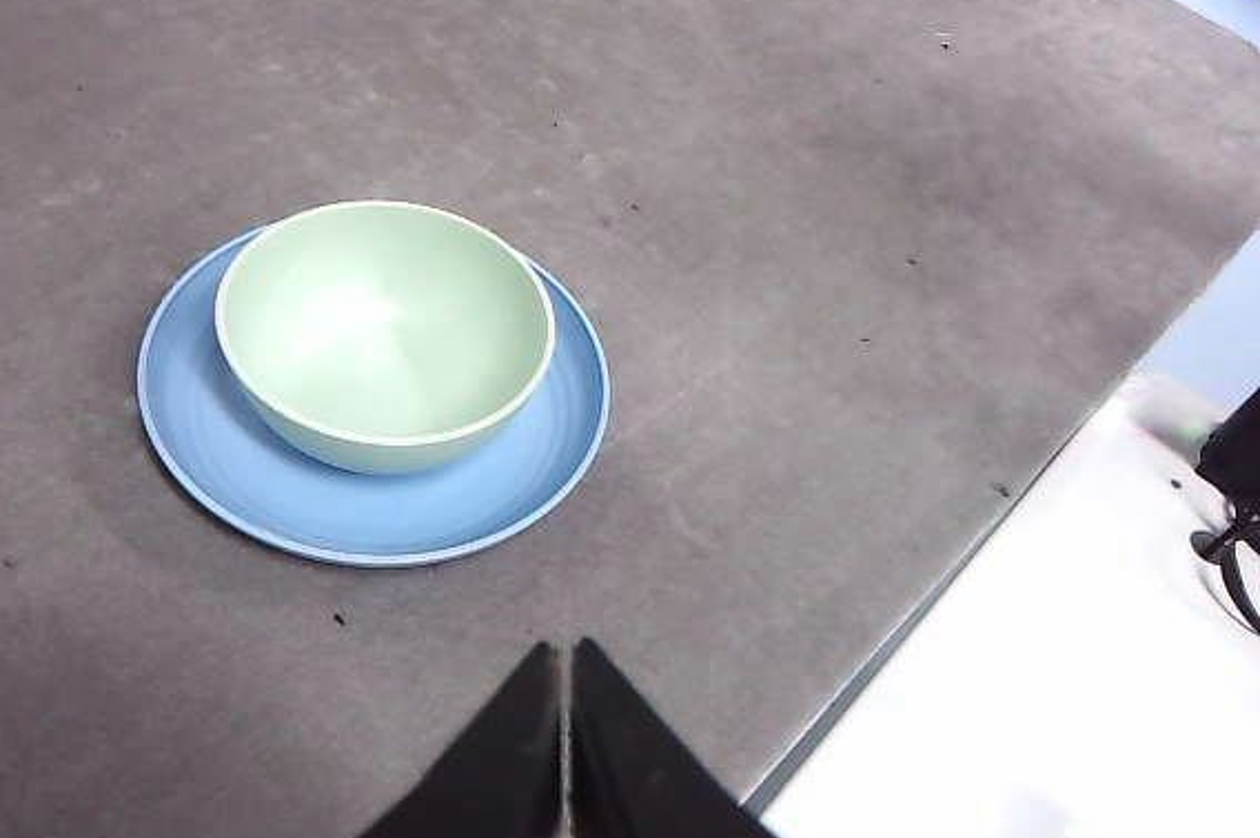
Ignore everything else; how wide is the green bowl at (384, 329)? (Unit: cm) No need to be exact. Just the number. 13
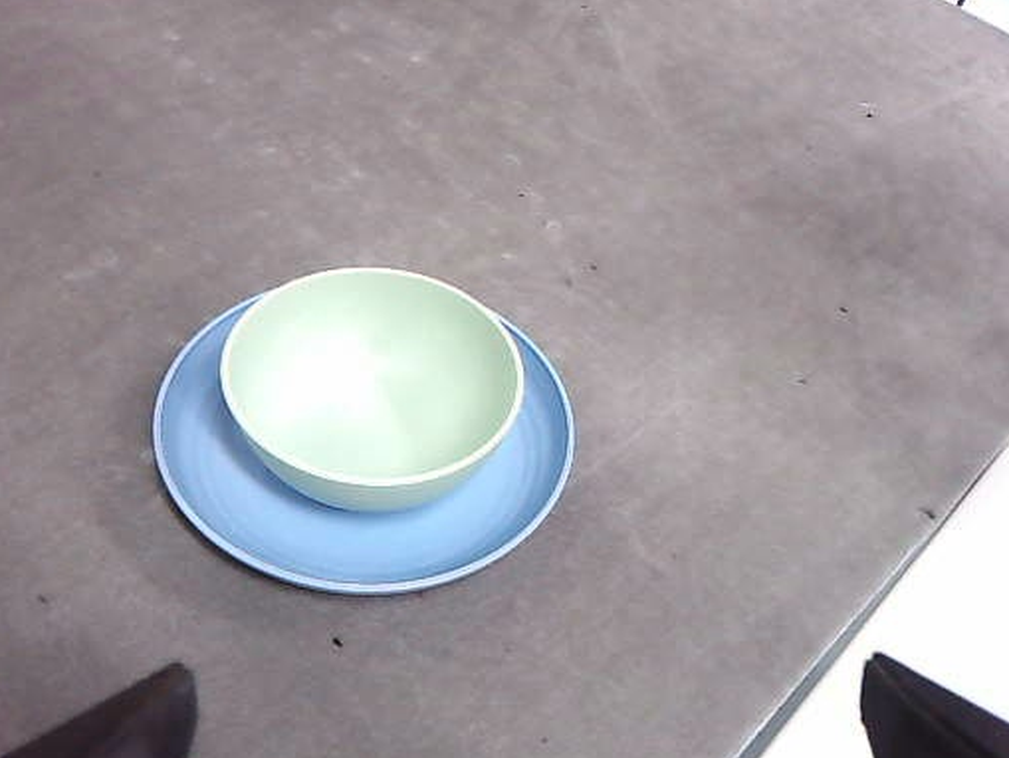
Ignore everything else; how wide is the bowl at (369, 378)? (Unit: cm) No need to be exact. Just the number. 13
